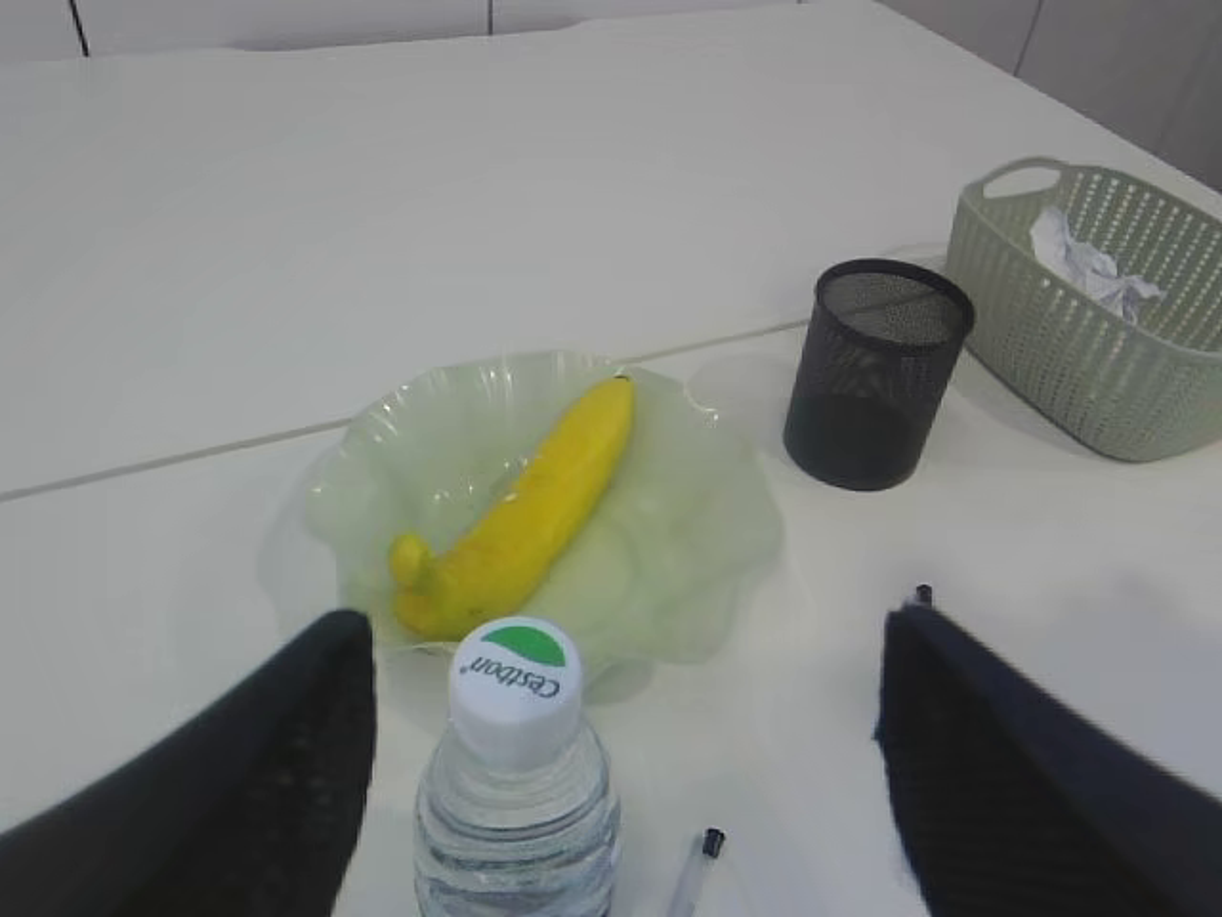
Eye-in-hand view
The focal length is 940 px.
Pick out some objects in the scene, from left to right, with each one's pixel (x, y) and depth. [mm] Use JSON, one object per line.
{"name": "yellow banana", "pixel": [489, 574], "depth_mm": 411}
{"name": "clear plastic water bottle", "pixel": [518, 810], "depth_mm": 232}
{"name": "pale green bowl", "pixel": [663, 564], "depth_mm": 473}
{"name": "pen", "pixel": [699, 860], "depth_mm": 367}
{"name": "black mesh pen holder", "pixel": [884, 341], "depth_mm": 461}
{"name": "white crumpled tissue", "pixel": [1085, 266], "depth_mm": 593}
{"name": "gray plastic basket", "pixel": [1152, 390], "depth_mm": 511}

